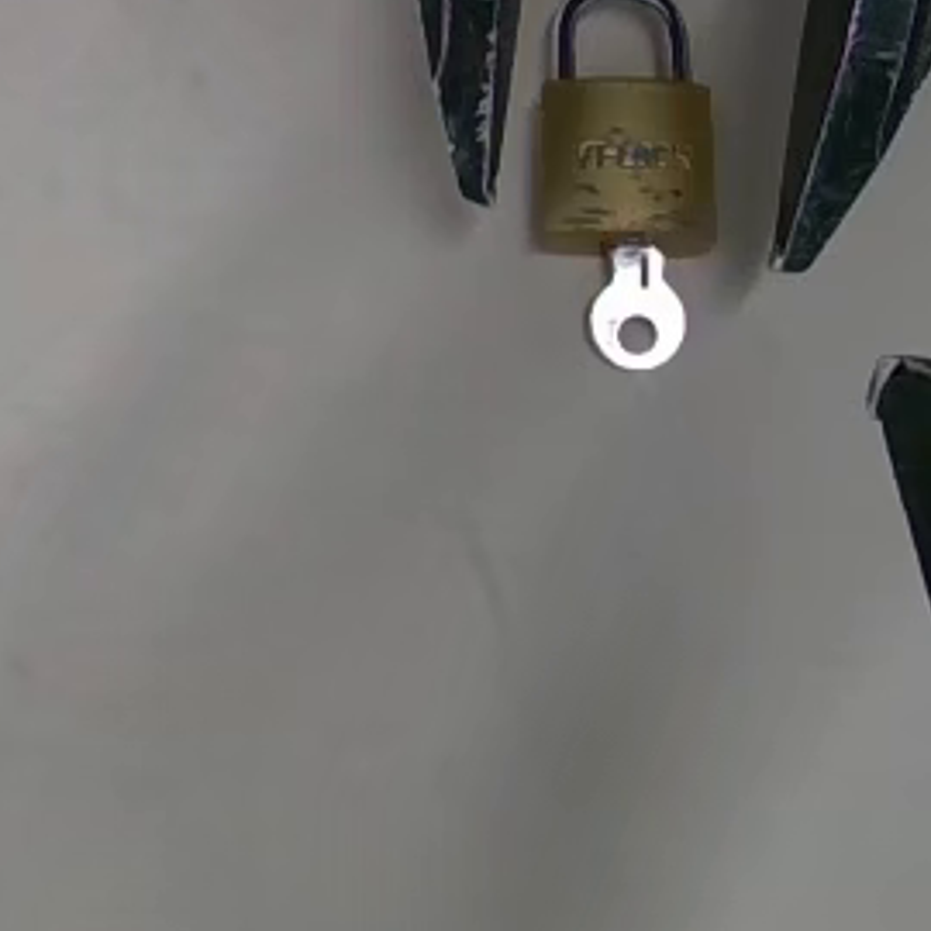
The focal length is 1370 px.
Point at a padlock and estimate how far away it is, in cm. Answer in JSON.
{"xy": [622, 177], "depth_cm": 17.9}
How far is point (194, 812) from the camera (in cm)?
16.4
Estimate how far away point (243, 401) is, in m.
0.18
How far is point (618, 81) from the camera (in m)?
0.18
